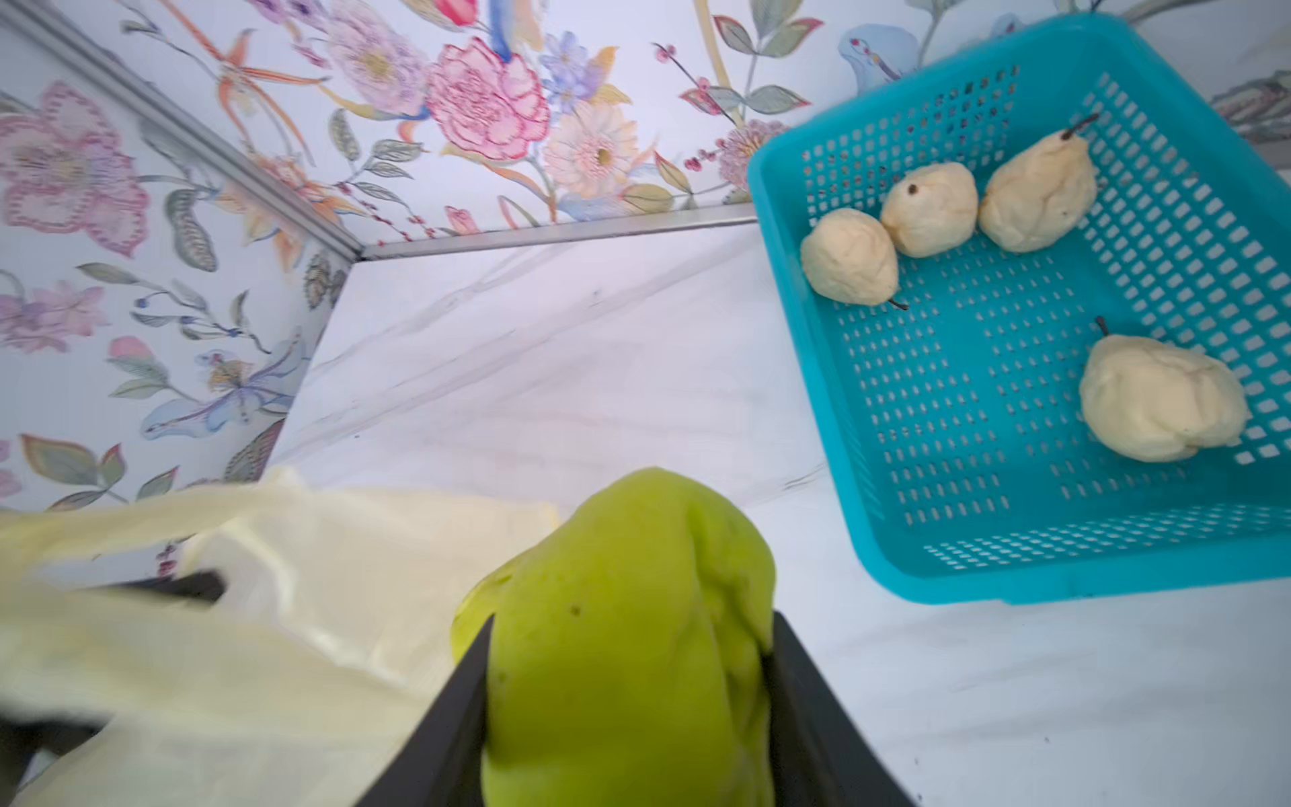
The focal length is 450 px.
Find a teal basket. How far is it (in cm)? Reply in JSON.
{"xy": [992, 506], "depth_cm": 32.9}
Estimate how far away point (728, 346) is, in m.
0.455
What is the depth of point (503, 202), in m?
0.624
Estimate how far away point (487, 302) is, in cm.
61.5
